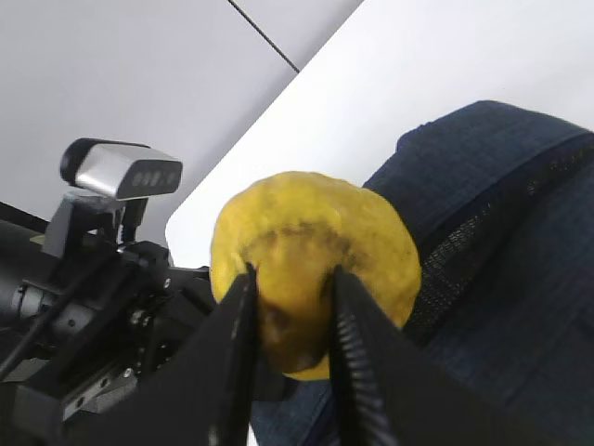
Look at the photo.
deeper of the spot at x=58, y=80 and the spot at x=36, y=414 = The spot at x=58, y=80.
distance between the spot at x=269, y=248 and the spot at x=274, y=193 = 2 centimeters.
the spot at x=323, y=255 depth estimate = 11 centimeters.
line length the spot at x=36, y=414 to the spot at x=462, y=16 = 53 centimeters.
